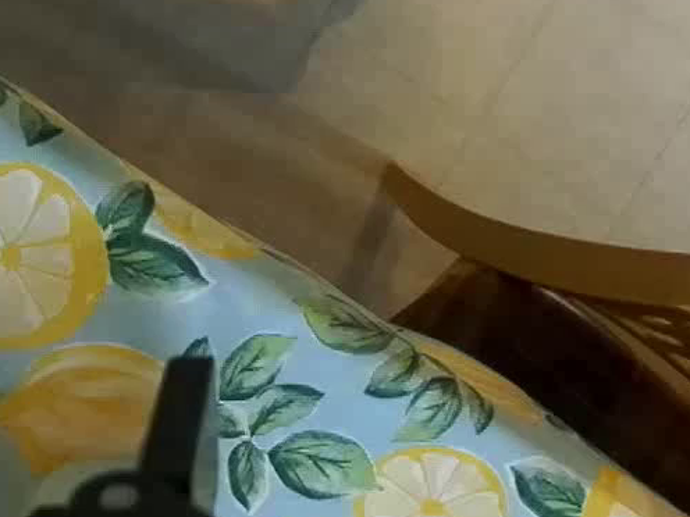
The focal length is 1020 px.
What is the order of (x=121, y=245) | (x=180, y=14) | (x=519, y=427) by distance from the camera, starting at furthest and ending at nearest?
(x=180, y=14) → (x=519, y=427) → (x=121, y=245)

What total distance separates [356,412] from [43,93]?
77.8 centimetres

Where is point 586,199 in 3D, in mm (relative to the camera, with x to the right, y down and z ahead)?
(300, -73, 1287)

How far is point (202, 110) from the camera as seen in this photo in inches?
46.11

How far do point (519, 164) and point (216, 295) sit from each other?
859 millimetres

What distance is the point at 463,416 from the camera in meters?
0.492

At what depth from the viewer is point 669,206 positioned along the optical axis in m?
1.310

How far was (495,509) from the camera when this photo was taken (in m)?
0.503

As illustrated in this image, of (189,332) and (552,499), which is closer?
(189,332)

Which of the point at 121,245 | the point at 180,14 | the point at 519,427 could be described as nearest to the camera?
the point at 121,245

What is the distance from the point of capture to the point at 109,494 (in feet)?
0.372

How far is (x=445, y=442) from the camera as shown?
49.2cm

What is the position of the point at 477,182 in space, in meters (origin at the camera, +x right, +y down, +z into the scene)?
(0.161, -0.092, 1.255)

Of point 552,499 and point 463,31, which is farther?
point 463,31

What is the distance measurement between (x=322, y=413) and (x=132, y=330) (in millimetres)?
97

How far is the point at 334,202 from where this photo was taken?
1222 mm

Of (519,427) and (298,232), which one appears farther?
(298,232)

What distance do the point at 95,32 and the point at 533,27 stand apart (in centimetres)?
51.6

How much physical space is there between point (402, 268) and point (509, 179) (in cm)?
17.1

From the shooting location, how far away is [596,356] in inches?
34.12

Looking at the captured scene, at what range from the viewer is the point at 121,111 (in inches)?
45.35

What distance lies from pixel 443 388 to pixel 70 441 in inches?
6.91

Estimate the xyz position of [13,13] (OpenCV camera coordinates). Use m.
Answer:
(-0.365, -0.270, 1.111)
